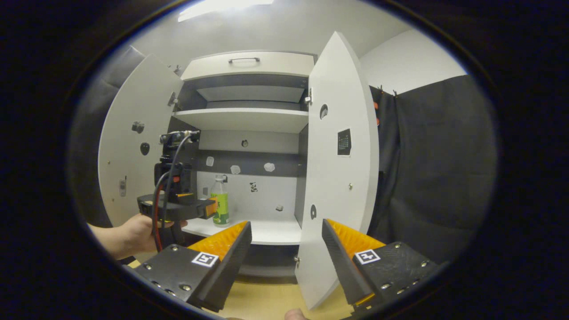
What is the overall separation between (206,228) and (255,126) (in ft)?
1.598

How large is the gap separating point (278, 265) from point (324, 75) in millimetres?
783

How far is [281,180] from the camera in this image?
0.659 meters

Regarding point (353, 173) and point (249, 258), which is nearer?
point (353, 173)

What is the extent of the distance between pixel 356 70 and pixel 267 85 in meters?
0.424

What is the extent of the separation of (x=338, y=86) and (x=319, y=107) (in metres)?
0.103

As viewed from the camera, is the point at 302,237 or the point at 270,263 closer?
the point at 302,237

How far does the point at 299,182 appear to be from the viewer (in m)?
0.579

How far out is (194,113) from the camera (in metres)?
0.368

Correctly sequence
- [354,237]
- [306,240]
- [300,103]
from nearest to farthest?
1. [354,237]
2. [306,240]
3. [300,103]

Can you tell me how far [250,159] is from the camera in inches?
25.34

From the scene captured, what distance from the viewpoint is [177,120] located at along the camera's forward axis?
380 mm

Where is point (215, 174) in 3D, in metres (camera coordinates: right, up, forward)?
(-0.327, -0.059, 0.618)

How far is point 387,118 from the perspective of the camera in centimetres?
81.5

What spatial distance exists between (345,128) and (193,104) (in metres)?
0.589

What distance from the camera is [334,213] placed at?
0.211 m

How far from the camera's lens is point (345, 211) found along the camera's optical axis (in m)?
0.177

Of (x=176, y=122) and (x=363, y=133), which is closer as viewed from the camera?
(x=363, y=133)

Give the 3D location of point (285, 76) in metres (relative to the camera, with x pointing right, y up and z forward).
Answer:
(0.003, 0.343, 0.411)

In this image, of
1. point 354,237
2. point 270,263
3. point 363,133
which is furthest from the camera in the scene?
point 270,263

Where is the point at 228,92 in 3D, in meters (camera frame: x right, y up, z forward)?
(-0.249, 0.359, 0.524)

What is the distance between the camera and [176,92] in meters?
0.318

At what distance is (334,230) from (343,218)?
7.8 centimetres
